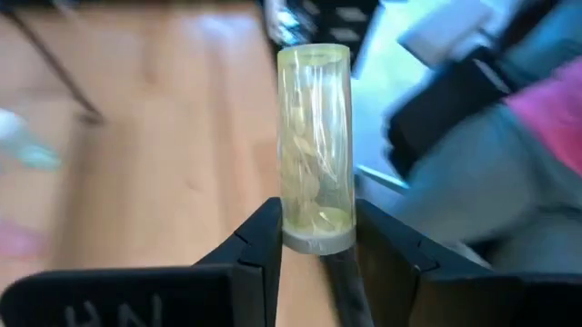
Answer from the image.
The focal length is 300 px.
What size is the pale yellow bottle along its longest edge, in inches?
2.6 inches.
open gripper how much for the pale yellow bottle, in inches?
0.9 inches.
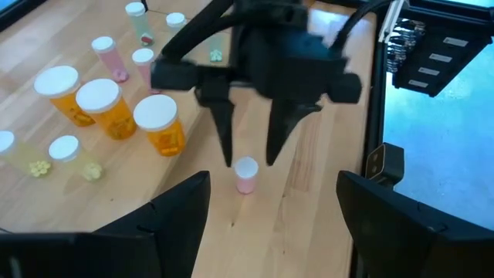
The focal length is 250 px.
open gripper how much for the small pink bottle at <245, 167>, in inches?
0.9 inches.
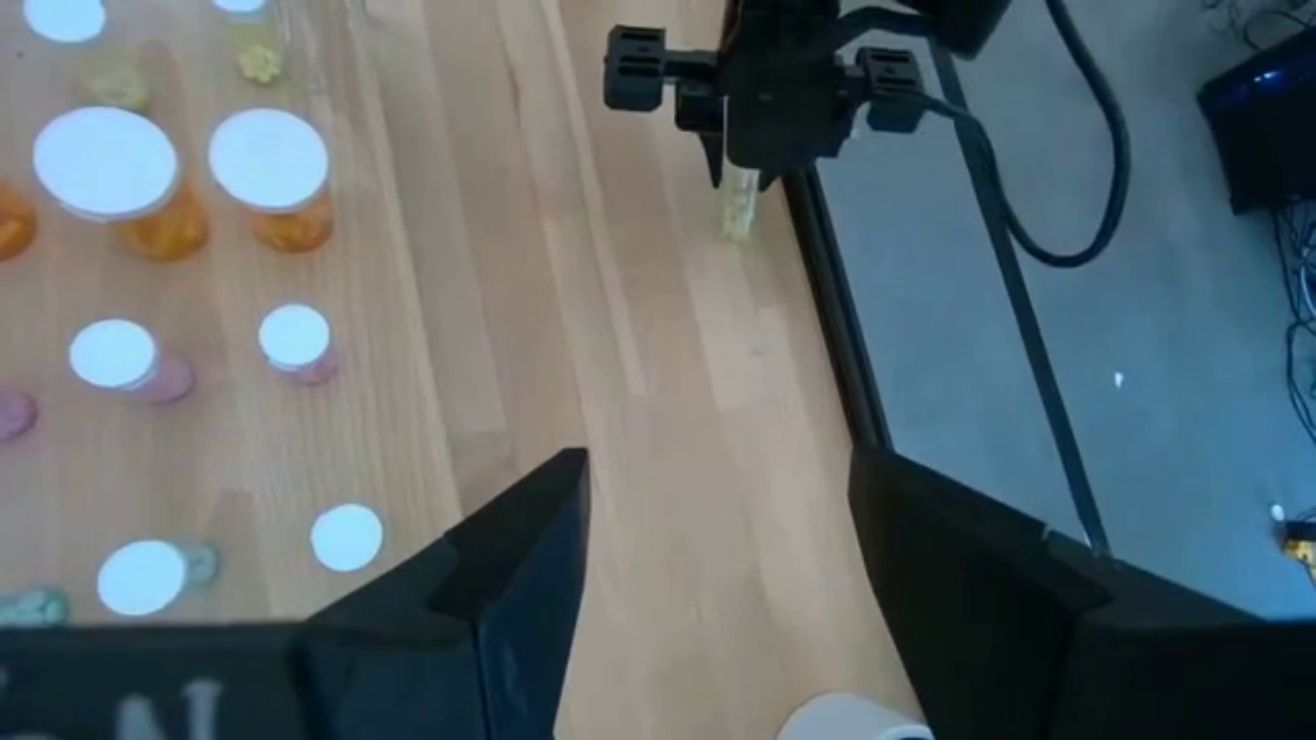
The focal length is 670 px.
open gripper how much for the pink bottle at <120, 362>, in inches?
1.0 inches.
